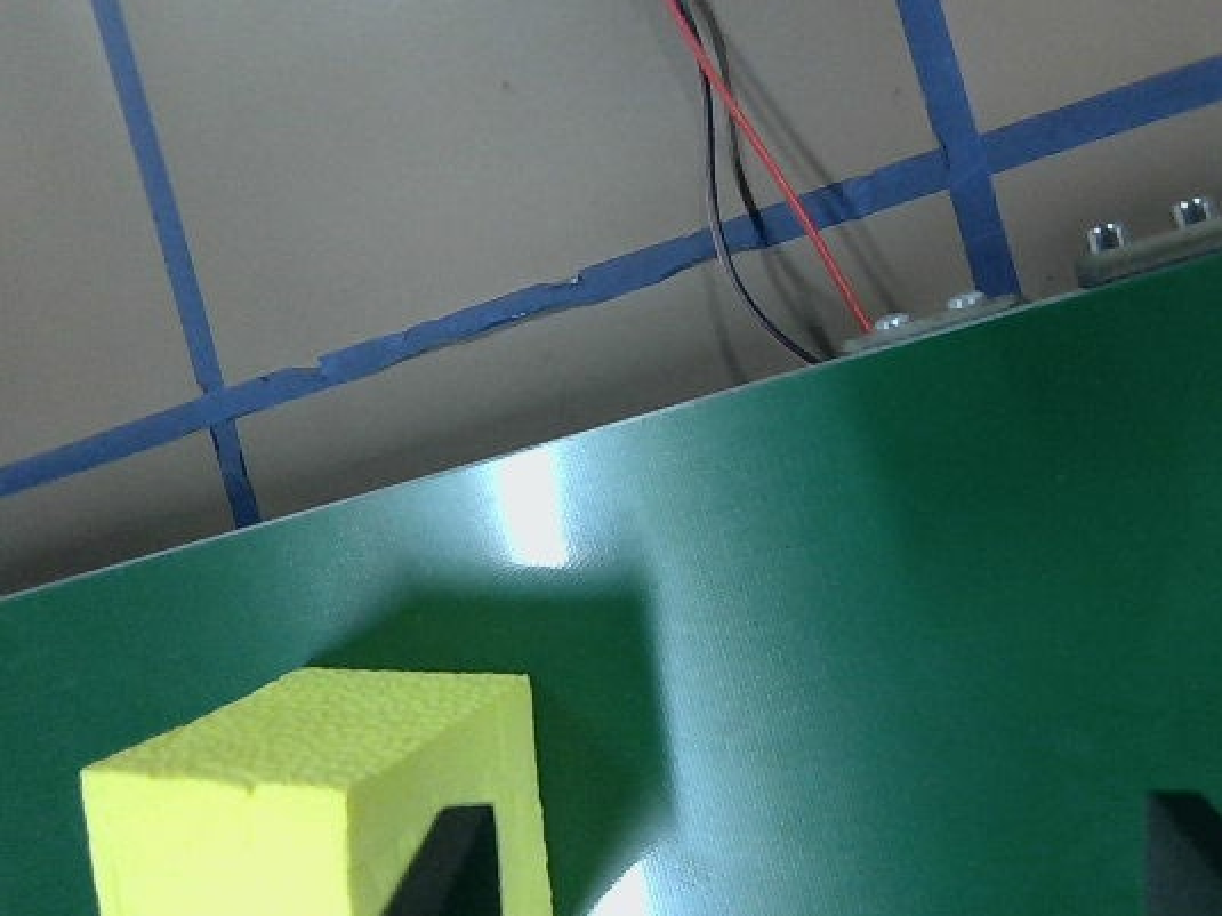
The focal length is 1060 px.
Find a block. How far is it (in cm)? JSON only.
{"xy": [323, 828], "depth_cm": 17.5}
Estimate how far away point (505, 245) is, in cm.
29.5
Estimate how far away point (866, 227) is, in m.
0.264
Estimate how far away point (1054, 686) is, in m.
0.192
